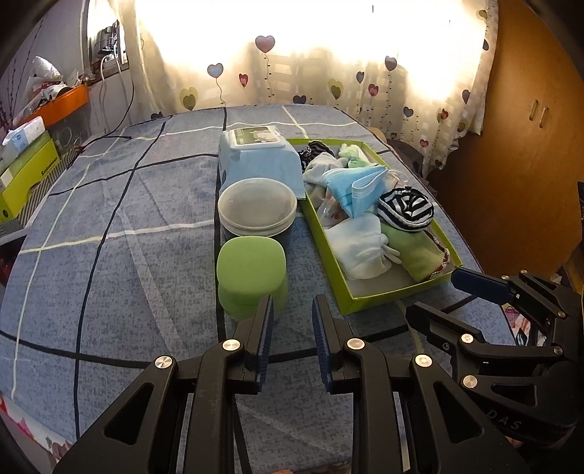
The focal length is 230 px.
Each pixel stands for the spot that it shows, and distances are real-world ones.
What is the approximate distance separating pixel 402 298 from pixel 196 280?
20.5cm

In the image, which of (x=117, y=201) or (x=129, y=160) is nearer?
(x=117, y=201)

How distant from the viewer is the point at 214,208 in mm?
267

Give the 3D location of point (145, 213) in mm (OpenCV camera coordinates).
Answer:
(-195, -43, 255)

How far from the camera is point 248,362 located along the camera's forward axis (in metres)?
0.07

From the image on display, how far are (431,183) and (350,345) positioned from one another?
3.875 feet

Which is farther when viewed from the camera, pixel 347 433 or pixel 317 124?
pixel 317 124

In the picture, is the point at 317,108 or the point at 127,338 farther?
the point at 317,108

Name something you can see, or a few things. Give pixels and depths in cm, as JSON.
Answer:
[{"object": "blue checked desk cloth", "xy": [110, 262], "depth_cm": 20.0}]

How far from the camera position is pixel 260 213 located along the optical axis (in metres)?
0.19

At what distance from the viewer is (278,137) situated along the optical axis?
10.26 inches

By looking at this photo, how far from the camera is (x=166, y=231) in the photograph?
0.778 ft

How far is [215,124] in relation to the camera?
1.488ft

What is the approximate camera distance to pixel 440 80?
56.0cm

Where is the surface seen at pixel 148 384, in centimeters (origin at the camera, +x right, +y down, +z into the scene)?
(-4.8, 4.7, 5.3)

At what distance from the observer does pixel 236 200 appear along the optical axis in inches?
7.64

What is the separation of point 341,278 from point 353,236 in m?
0.04

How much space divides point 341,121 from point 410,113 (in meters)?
0.50
